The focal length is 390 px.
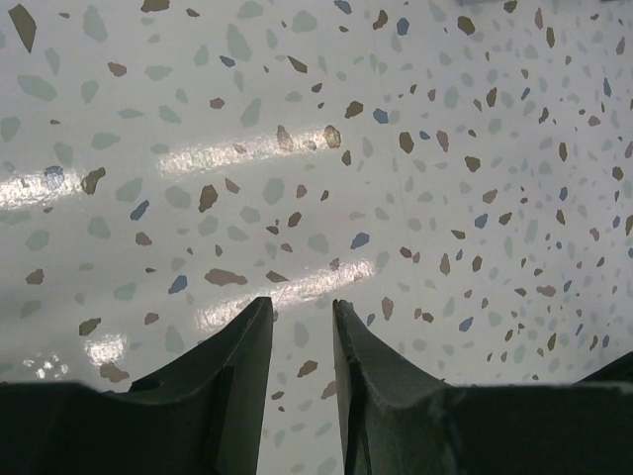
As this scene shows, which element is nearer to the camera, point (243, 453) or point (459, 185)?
point (243, 453)

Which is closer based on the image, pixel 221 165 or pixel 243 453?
pixel 243 453

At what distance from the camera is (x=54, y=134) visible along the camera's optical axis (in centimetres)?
24.0

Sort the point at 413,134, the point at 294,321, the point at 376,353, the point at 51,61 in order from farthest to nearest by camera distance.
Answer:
the point at 413,134 > the point at 294,321 > the point at 51,61 > the point at 376,353

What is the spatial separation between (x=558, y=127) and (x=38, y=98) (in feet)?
1.526

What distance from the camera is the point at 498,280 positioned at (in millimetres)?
391

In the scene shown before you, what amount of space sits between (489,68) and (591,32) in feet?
0.522

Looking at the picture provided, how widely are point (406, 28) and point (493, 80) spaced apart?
4.17 inches

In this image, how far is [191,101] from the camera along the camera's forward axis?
0.884 feet

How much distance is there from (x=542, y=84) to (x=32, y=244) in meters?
0.471

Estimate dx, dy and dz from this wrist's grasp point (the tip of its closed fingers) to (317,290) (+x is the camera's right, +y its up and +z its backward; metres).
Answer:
(0.004, -0.016, -0.167)

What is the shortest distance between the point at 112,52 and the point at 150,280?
15.3cm

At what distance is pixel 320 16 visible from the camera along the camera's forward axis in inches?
11.86

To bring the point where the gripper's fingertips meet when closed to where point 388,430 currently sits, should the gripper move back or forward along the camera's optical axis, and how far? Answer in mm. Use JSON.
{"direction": "back", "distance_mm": 102}

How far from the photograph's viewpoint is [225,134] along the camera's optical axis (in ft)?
0.917

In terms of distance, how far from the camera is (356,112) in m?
0.318

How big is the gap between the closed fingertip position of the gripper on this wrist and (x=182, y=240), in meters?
0.157

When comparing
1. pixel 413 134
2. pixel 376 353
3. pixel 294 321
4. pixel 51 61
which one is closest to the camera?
pixel 376 353

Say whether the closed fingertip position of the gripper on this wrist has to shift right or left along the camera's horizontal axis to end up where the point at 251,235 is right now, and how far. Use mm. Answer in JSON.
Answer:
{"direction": "left", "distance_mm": 46}

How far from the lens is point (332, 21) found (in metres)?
0.305

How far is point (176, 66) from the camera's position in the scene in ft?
0.868

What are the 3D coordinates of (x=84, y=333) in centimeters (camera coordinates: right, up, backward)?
(-15.8, -6.2, -25.4)

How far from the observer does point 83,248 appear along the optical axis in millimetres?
250

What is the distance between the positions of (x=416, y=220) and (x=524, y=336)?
0.190 metres

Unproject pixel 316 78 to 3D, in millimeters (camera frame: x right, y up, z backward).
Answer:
(-5, 128, -303)

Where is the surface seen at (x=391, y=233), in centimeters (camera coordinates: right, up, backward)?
(6.0, 0.7, -33.9)

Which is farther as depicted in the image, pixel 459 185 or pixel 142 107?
pixel 459 185
